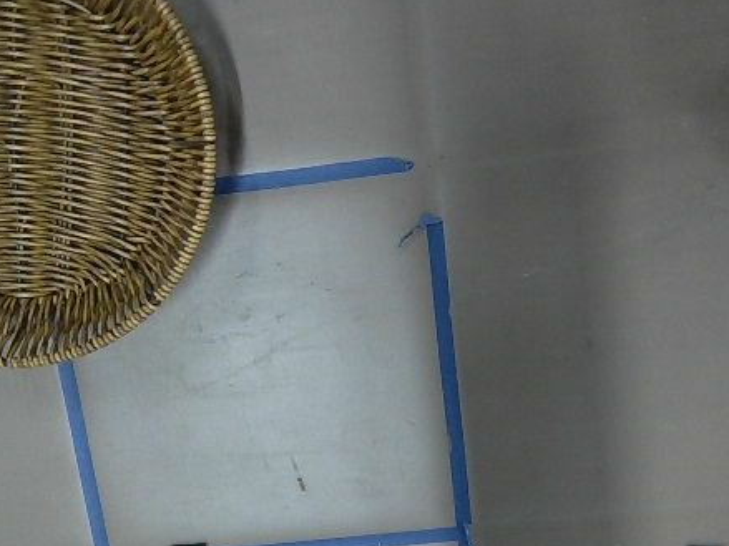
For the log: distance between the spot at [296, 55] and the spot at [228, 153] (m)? 0.068 metres.
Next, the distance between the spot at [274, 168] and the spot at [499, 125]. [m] 0.131 metres.
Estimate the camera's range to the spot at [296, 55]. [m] 0.443 metres.
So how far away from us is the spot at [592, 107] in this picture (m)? 0.441 metres.
